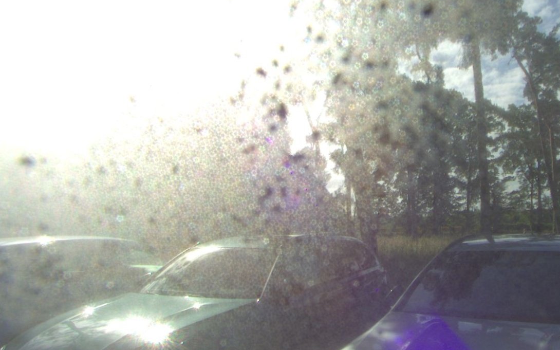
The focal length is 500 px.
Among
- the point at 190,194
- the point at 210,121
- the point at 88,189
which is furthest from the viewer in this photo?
the point at 88,189

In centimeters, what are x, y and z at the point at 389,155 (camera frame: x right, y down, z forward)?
(285, -49, 1300)

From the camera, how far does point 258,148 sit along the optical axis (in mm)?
23454

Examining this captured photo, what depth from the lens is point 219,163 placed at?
24.9 metres

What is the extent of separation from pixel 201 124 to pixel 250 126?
2.77ft

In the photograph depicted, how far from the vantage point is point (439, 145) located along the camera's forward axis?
11.9m

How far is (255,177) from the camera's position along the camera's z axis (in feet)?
83.5

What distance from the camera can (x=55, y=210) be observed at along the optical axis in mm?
61335

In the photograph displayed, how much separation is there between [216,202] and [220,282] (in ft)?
62.4

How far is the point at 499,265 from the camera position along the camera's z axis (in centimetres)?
330

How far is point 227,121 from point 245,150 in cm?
1469

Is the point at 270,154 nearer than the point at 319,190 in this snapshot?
No

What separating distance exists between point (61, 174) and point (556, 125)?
148ft

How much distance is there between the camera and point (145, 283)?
5183 mm

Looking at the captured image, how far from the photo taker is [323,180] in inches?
382

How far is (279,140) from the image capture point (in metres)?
24.0

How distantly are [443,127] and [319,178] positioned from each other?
4108 millimetres

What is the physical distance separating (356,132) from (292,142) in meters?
15.3

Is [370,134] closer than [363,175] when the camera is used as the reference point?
Yes

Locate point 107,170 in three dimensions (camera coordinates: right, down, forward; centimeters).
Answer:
(-1020, -15, 3177)

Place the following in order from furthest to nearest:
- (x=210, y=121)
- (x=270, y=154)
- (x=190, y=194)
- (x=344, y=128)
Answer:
(x=190, y=194) → (x=270, y=154) → (x=344, y=128) → (x=210, y=121)

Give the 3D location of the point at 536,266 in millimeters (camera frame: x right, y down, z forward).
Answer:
(1763, 598, 3259)
